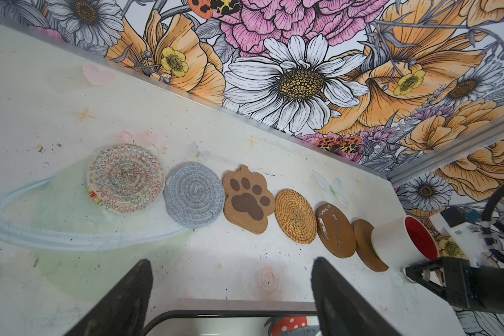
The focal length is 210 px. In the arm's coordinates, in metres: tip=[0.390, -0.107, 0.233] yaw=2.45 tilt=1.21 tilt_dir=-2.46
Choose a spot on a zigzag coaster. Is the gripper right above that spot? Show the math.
Zigzag coaster: pixel (126, 179)
Spot straight below the gripper: (144, 314)
Error right in the picture ≈ -0.066 m
Error up in the picture ≈ 0.149 m
Picture right, in the arm's axes = (cos(yaw), sin(yaw)) = (cos(2.45), sin(2.45)) = (-0.770, 0.638)
Picture up, in the arm's axes = (-sin(yaw), cos(yaw)) = (-0.638, -0.770)
Move = error right × picture right + error up × picture up = -0.066 × (-0.770, 0.638) + 0.149 × (-0.638, -0.770) = (-0.044, -0.157) m
Goal = tip + move = (0.390, -0.107) + (-0.044, -0.157) = (0.346, -0.264) m
Length of the move = √((-0.044)² + (-0.157)²) = 0.163 m
Lined up (within 0.02 m)? 0.163 ≥ 0.02, so no
